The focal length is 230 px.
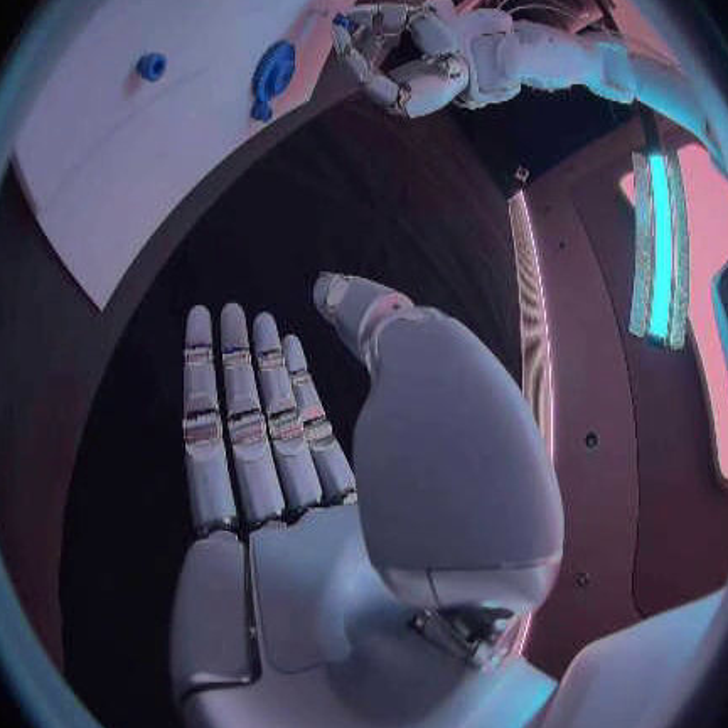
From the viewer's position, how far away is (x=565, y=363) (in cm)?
145.8

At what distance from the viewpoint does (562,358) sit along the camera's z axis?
1.497 meters

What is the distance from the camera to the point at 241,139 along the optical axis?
197mm

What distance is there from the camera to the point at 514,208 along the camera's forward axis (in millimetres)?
2386

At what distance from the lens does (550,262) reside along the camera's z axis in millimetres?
1805

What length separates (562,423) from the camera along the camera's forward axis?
134.2cm
